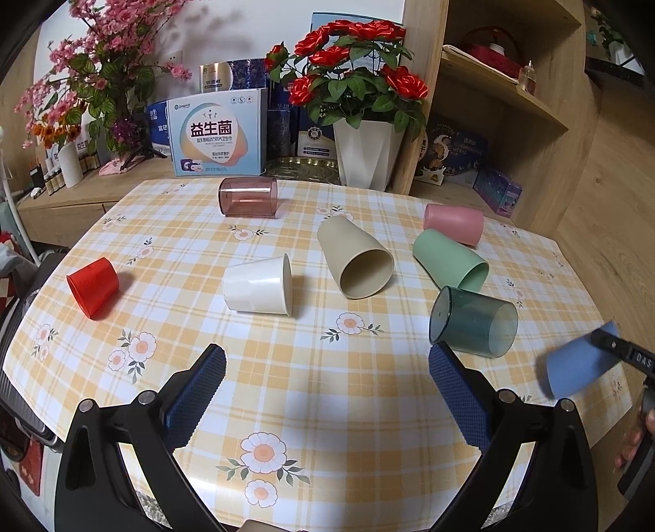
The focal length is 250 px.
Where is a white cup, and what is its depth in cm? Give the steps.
Location: (253, 287)
Endpoints: (256, 261), (258, 312)
Apparent size = sqrt((258 - 256)**2 + (312 - 261)**2) = 51 px
Real size ~ 5.2 cm
Distance = focal length * real size / apparent size = 250 * 5.2 / 51 = 25.5 cm
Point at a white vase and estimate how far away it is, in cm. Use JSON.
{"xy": [367, 152], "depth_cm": 49.2}
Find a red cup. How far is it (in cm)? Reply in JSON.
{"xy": [462, 224], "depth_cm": 39.1}
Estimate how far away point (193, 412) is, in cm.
7.4
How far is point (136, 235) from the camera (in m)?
0.351
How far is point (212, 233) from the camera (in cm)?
37.3
